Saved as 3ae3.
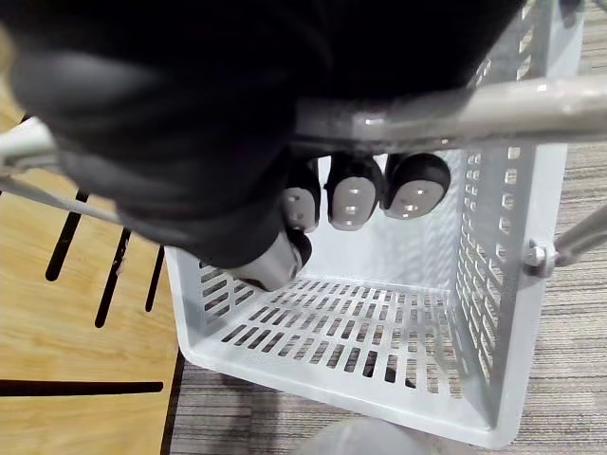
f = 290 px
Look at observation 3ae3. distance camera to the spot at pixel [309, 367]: 9.8 in.
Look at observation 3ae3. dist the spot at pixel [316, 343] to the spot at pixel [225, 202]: 9.4 in.
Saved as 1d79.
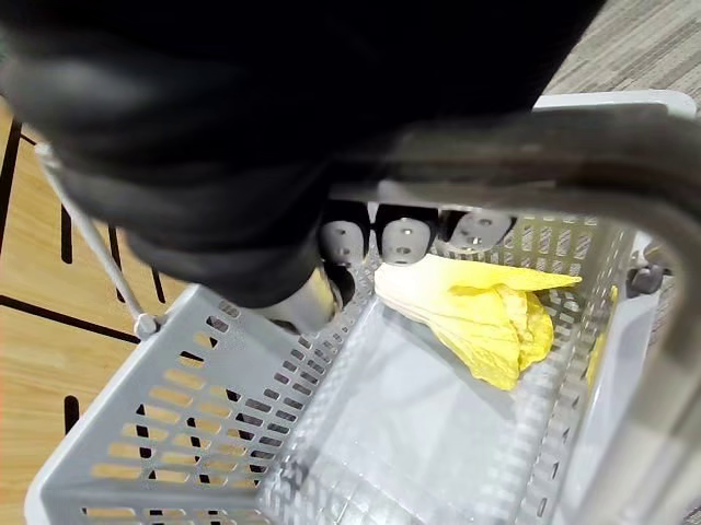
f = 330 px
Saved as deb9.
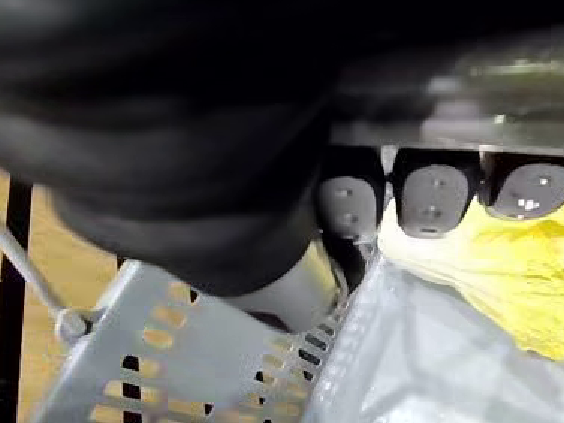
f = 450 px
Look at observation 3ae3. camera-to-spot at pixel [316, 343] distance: 10.6 in.
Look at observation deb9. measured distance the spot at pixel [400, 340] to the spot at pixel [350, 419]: 2.8 in.
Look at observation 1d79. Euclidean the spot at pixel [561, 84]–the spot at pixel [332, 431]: 43.1 in.
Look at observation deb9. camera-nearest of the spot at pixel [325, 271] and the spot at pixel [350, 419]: The spot at pixel [325, 271].
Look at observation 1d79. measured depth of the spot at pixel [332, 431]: 13.0 in.
